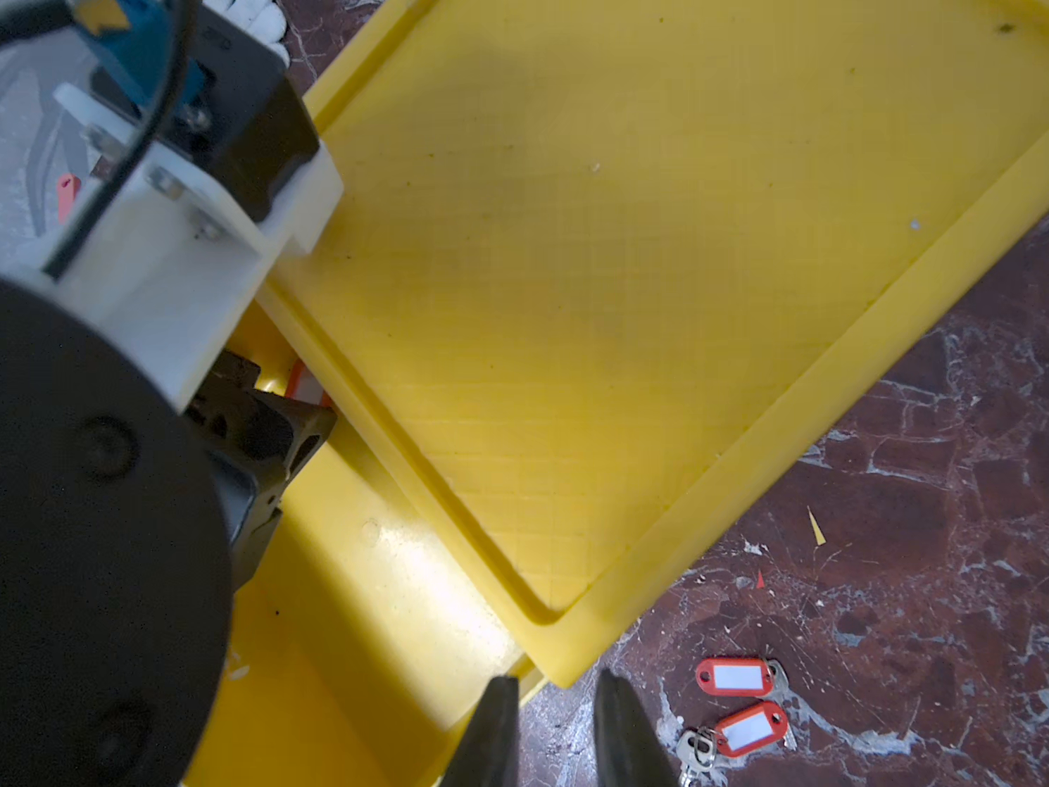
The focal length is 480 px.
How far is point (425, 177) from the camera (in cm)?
15.0
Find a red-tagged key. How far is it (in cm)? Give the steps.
Position in the image: (755, 726)
Edges: (716, 743), (786, 715)
Span in pixels = sqrt((786 - 716)^2 + (743 - 715)^2) = 75 px
Real span: about 4.9 cm
Distance = focal length * real span / span in pixels = 480 * 4.9 / 75 = 31.4 cm
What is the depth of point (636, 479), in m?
0.129
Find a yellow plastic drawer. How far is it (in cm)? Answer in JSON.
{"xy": [671, 209], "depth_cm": 13.4}
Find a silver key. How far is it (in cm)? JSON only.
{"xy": [694, 749], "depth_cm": 32.1}
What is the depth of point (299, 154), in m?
0.121
